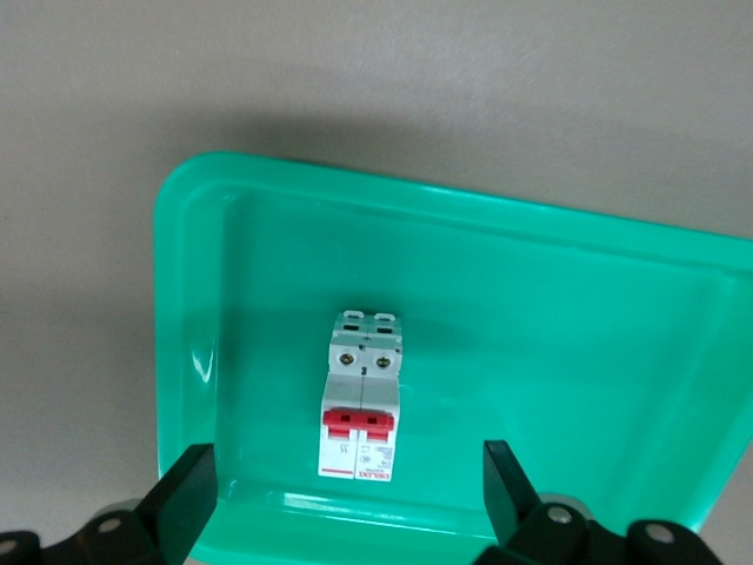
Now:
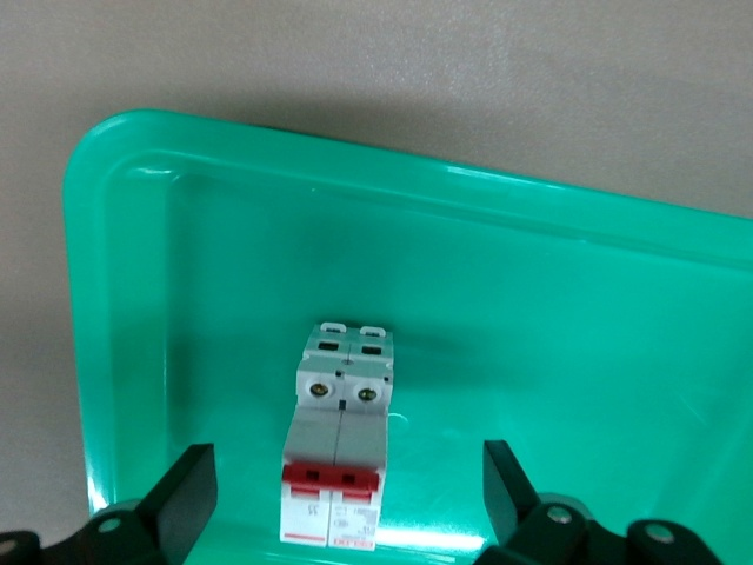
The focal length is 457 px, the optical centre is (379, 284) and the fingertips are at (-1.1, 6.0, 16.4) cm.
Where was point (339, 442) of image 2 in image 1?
[363, 395]
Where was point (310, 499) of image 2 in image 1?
[342, 439]
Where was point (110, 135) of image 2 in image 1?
[191, 171]
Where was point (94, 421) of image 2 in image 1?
[166, 392]
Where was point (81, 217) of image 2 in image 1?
[167, 231]
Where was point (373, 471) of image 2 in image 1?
[390, 414]
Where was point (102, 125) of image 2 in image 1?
[186, 163]
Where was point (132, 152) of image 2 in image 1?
[206, 182]
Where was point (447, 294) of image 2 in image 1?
[444, 286]
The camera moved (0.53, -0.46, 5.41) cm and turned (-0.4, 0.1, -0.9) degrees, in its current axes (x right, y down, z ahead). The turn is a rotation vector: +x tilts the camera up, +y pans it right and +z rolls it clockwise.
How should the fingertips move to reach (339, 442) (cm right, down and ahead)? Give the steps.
Match in image 1: (363, 395)
Lens distortion: small
Corrected for the turn = (363, 395) rotated by (0.4, -0.1, 0.9) degrees = (361, 391)
Shift in y = 391 - 442 = -51 px
Pixels from centre = 391 - 284 = 107 px
Depth = (focal length × move down - pixels from centre × move ahead) / shift = (457 × (-0.46) - 107 × 5.41) / (-51) = (-210.22 - 578.87) / (-51) = -789.09 / (-51) = 15.5 cm
Right of the camera = (x - centre x) × depth / focal length = (339 - 379) × 15.5 / 457 = -1.4 cm
Down from the camera = (y - centre y) × depth / focal length = (442 - 284) × 15.5 / 457 = 5.4 cm
Offset = (right, down, depth) - fingertips = (-1.4, 5.4, 15.5) - (-1.1, 6.0, 16.4) = (-0.3, -0.6, -0.9) cm
Would the fingertips close on that exact spot? yes
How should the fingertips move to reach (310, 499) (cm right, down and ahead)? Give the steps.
Match in image 1: (342, 439)
Lens distortion: small
Corrected for the turn = (342, 439) rotated by (0.4, -0.1, 0.9) degrees = (339, 435)
Shift in y = 435 - 499 = -64 px
Pixels from centre = 435 - 284 = 151 px
Depth = (focal length × move down - pixels from centre × move ahead) / shift = (457 × (-0.46) - 151 × 5.41) / (-64) = (-210.22 - 816.91) / (-64) = -1027.13 / (-64) = 16.0 cm
Right of the camera = (x - centre x) × depth / focal length = (310 - 379) × 16.0 / 457 = -2.4 cm
Down from the camera = (y - centre y) × depth / focal length = (499 - 284) × 16.0 / 457 = 7.5 cm
Offset = (right, down, depth) - fingertips = (-2.4, 7.5, 16.0) - (-1.1, 6.0, 16.4) = (-1.3, 1.5, -0.4) cm
Would the fingertips close on that exact spot? maybe
